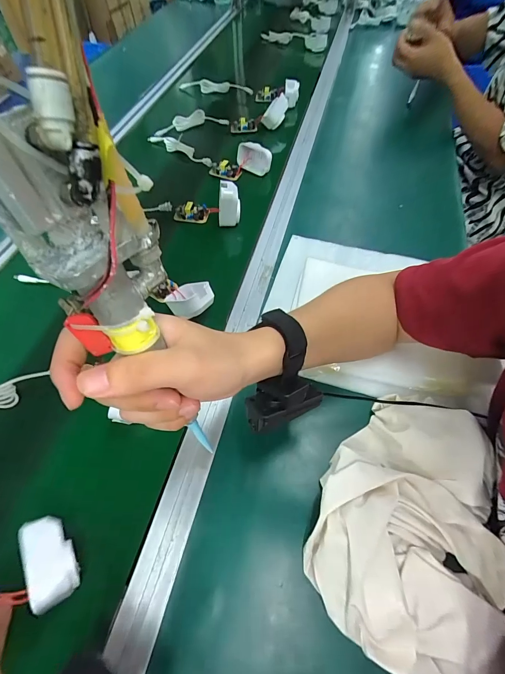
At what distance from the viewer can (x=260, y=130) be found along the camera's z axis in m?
0.771

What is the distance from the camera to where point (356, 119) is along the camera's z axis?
859mm

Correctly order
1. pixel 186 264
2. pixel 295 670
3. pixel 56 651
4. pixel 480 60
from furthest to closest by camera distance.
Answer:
pixel 480 60 → pixel 186 264 → pixel 56 651 → pixel 295 670

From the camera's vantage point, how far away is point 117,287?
6.07 inches

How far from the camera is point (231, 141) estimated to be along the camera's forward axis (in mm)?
771

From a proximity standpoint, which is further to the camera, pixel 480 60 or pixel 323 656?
pixel 480 60

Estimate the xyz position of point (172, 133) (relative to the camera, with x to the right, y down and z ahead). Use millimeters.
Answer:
(-195, -497, 777)

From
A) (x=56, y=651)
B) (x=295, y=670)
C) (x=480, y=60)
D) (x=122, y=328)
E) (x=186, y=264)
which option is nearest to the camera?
(x=122, y=328)

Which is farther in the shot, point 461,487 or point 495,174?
point 495,174

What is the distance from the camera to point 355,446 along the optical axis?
348mm

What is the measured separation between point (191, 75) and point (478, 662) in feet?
5.283

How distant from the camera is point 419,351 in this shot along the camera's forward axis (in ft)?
1.298

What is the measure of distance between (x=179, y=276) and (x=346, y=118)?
1.970ft

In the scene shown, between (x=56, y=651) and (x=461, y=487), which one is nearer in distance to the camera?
(x=461, y=487)

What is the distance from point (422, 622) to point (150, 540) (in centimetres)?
24.5

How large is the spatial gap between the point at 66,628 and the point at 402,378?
465mm

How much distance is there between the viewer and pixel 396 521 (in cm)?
27.5

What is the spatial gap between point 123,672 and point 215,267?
2.096 feet

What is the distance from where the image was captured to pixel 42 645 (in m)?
0.325

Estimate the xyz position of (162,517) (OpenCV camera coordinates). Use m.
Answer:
(-0.092, 0.185, 0.327)

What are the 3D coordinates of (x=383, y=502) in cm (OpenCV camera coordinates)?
(11.6, 14.6, 28.1)

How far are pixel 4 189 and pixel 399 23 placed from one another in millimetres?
1682

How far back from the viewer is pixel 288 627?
282 mm
